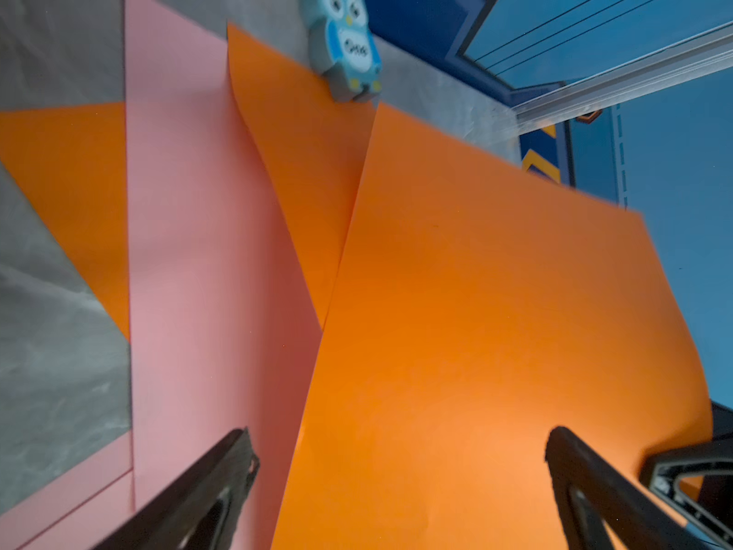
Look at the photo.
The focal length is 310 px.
Up/down (gripper camera) from the tool axis to the blue owl toy = up
the blue owl toy left or right of hand = left
the blue owl toy depth along approach from the fingertips (mm) = 195
